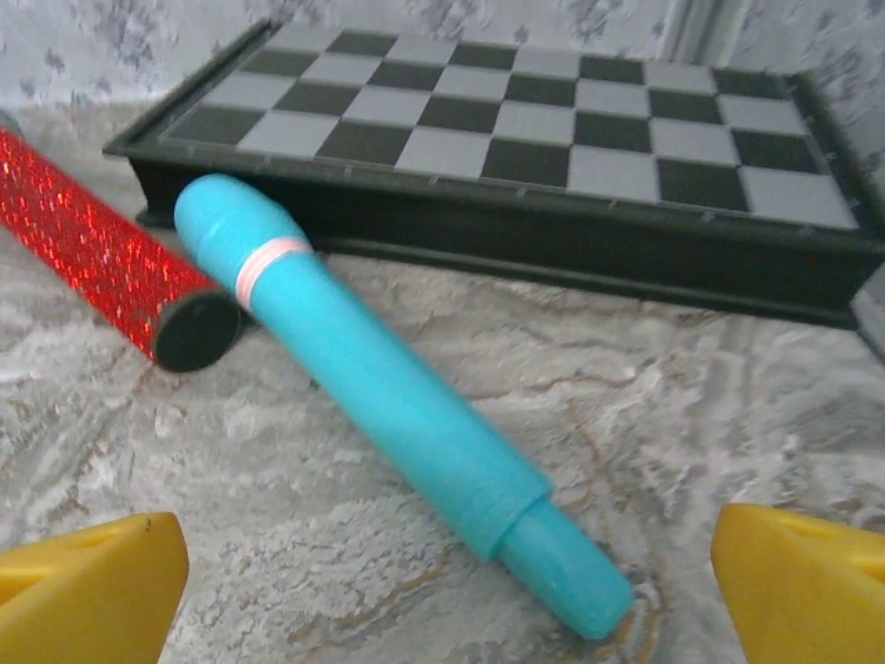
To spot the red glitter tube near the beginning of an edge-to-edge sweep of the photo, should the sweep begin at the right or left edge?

left

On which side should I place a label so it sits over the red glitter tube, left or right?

left

